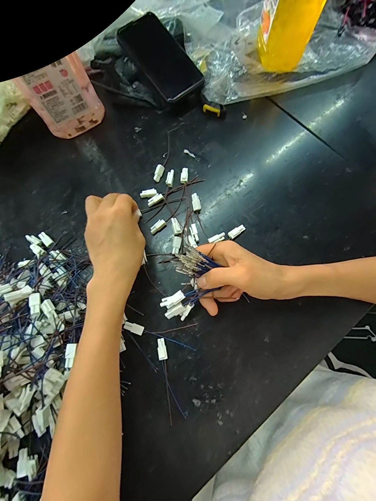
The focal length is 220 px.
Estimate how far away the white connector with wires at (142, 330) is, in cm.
28.2
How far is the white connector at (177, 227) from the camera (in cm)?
31.9
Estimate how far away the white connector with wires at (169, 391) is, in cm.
27.0
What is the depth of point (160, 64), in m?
0.350
